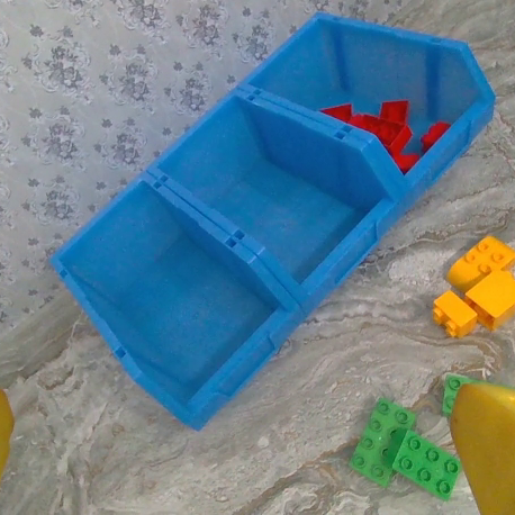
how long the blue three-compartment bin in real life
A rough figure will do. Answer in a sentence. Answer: The longest side of the blue three-compartment bin is approximately 46cm.
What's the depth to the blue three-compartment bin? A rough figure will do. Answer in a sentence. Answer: The distance between the lens and the blue three-compartment bin is 43cm.
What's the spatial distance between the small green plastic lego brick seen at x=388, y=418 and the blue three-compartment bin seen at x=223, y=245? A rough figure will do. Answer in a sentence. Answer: Going straight from the small green plastic lego brick seen at x=388, y=418 to the blue three-compartment bin seen at x=223, y=245 covers 21cm.
